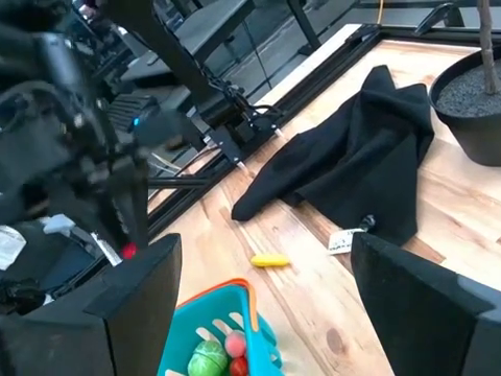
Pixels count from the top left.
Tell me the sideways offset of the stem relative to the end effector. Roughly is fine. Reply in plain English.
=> Laterally, the stem lies away from the gripper tips by 10 inches to the right.
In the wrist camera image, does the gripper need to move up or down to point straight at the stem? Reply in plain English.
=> As shown by the wrist cam, the gripper reaches the stem in aim by moving up.
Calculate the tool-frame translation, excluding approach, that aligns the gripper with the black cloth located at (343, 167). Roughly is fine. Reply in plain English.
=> The in-plane displacement from the gripper axis to the black cloth located at (343, 167) amounts to 6 inches to the right and 4 inches down.
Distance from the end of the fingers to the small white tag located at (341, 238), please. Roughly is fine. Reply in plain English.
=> The distance from the fingertips to the small white tag located at (341, 238) is 15 inches.
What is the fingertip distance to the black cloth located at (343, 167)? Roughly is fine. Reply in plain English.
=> The gap from the gripper tips to the black cloth located at (343, 167) is around 17 inches.
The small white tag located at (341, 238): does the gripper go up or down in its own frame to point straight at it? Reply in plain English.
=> To aim directly at the small white tag located at (341, 238), the end effector must shift, in its own frame, down.
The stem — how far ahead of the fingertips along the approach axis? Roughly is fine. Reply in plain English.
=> In the pointing direction, the distance still to close between the jaws and the stem is 11 inches.
